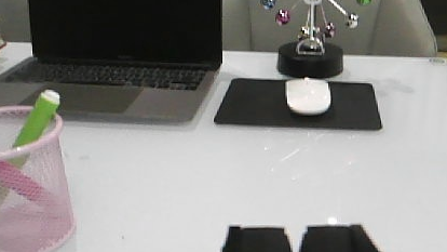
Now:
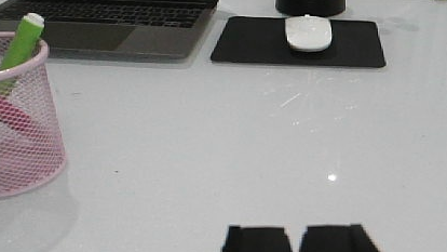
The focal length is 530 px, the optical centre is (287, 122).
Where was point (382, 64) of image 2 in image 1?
[379, 127]
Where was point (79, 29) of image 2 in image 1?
[88, 92]
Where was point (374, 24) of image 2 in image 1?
[370, 86]
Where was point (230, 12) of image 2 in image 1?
[233, 73]
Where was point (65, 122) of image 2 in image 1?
[73, 186]
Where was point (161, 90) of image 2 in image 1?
[166, 153]
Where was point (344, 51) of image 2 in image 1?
[343, 113]
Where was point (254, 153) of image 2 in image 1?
[255, 217]
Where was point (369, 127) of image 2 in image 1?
[366, 190]
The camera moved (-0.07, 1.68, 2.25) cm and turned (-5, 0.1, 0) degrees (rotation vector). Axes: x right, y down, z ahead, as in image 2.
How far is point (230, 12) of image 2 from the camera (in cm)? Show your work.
Match in image 1: (233, 73)
Lens distortion: small
With the camera's turn undone = (233, 73) rotated by (5, -0.1, 0) degrees = (231, 26)
Disparity in y = 26 − 12 = 14 px
Pixels from centre = 26 − 122 = -96 px
Depth = (focal length × move down − pixels from centre × move ahead) ÷ disparity = (530 × 1.68 − (-96) × 2.25) ÷ 14 = (890.4 − (-216)) ÷ 14 = 1106.4 ÷ 14 = 79.0 cm
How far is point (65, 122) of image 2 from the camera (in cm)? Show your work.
Match in image 1: (73, 186)
Lens distortion: small
With the camera's turn undone = (73, 186) rotated by (5, -0.1, 0) degrees = (73, 139)
Disparity in y = 139 − 122 = 17 px
Pixels from centre = 139 − 122 = 17 px
Depth = (focal length × move down − pixels from centre × move ahead) ÷ disparity = (530 × 1.68 − 17 × 2.25) ÷ 17 = (890.4 − 38.25) ÷ 17 = 852.15 ÷ 17 = 50.1 cm
